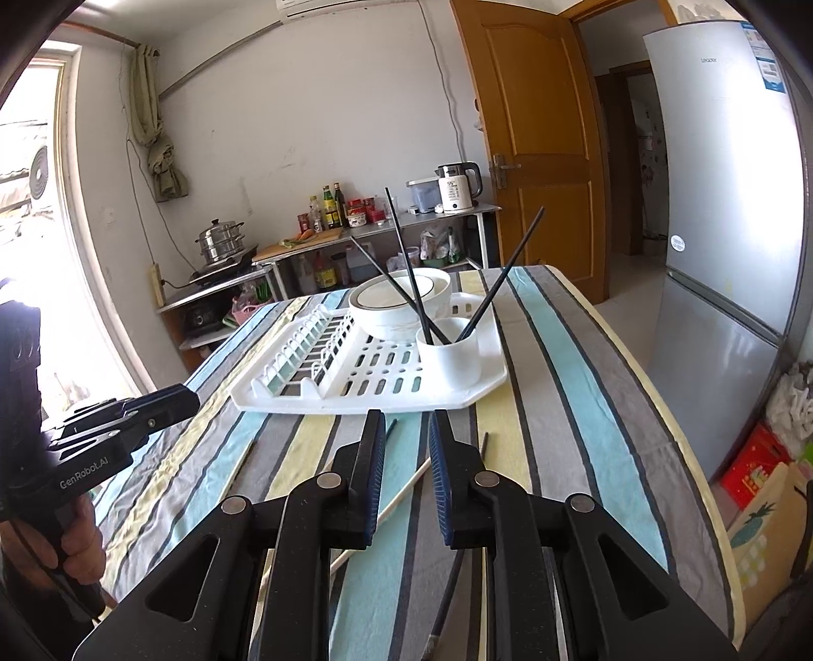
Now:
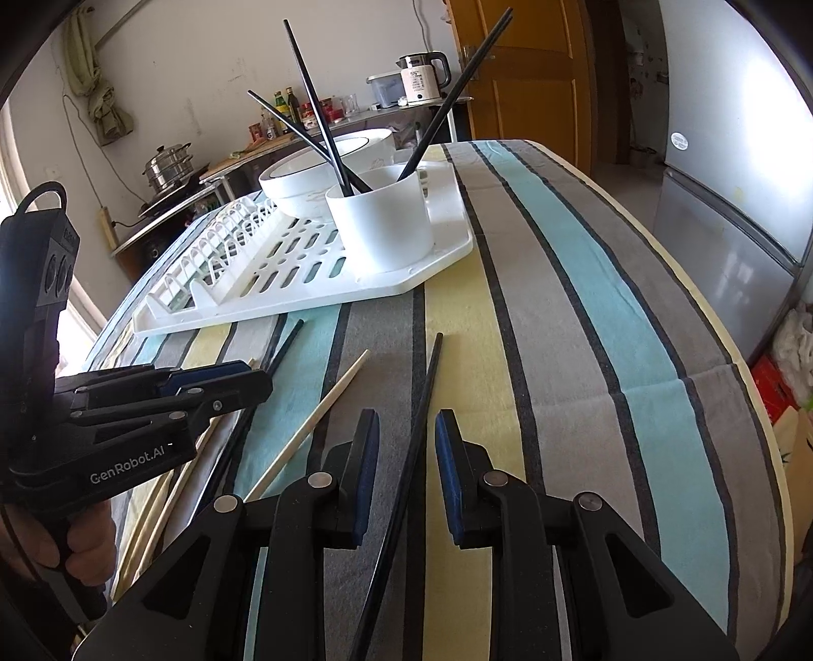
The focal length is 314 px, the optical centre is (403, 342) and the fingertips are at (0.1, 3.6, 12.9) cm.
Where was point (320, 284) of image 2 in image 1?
[406, 396]
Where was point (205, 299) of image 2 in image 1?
[311, 393]
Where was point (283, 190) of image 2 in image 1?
[374, 321]
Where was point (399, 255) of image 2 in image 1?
[461, 381]
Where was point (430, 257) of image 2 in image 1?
[480, 383]
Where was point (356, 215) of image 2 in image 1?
[439, 359]
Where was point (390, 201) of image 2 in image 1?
[461, 351]
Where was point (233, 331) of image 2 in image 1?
[338, 422]
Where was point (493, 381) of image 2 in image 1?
[517, 461]
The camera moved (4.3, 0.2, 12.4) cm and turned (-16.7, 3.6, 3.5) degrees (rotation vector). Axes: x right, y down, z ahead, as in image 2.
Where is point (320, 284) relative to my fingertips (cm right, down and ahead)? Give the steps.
In image 1: (406, 396)
Lens distortion: small
With the camera's turn undone = (406, 396) rotated by (16.7, -3.6, -3.5) degrees = (387, 304)
Shift in x = 387 - 320 = 67 px
Pixels from centre = 387 - 403 = -16 px
Depth = (focal length × move right - pixels from centre × move ahead) / shift = (314 × 4.3 - (-16) × 12.4) / 67 = (1350.2 - (-198.4)) / 67 = 1548.6 / 67 = 23.1 cm
Right of the camera ≈ -6.4 cm
Down from the camera ≈ -4.4 cm
From the fingertips = (right, down, depth) - fingertips = (-6.4, -4.4, 23.1) - (0.1, 3.6, 12.9) = (-6.5, -8.0, 10.2) cm
Between the fingers? no
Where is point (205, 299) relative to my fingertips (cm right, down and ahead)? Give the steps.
In image 1: (311, 393)
Lens distortion: too large to triangulate
Depth by eye ≈ 23.9 cm
Right of the camera ≈ -17.8 cm
Down from the camera ≈ -3.8 cm
From the fingertips = (right, down, depth) - fingertips = (-17.8, -3.8, 23.9) - (0.1, 3.6, 12.9) = (-17.9, -7.4, 11.0) cm
Between the fingers? no
